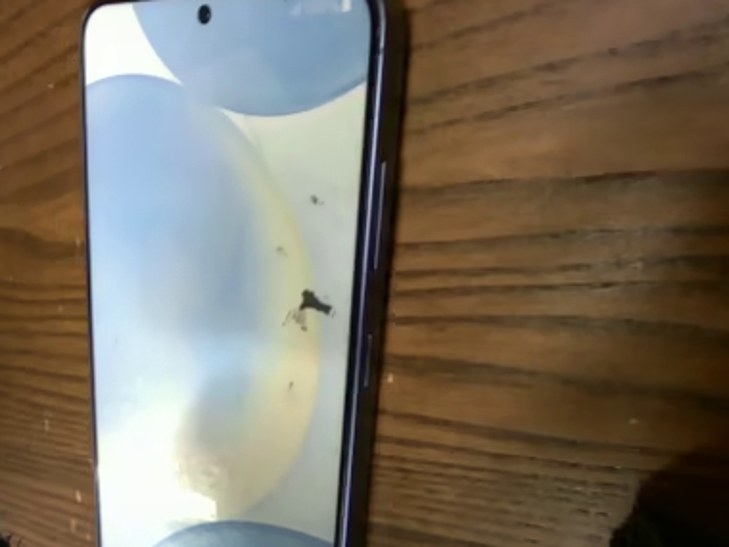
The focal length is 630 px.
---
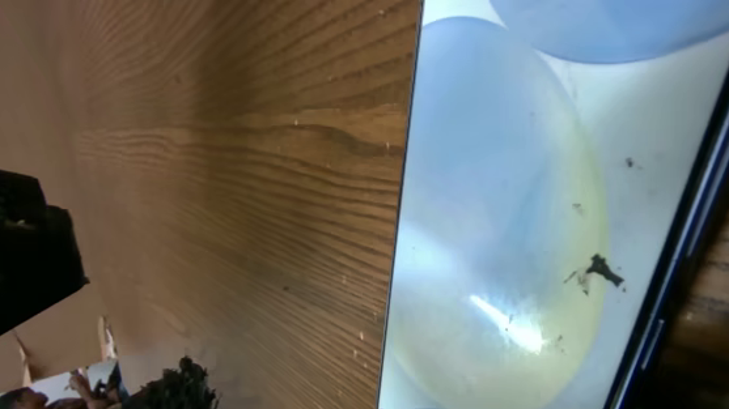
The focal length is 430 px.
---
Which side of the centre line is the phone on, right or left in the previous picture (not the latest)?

Left.

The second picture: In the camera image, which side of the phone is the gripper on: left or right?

Left.

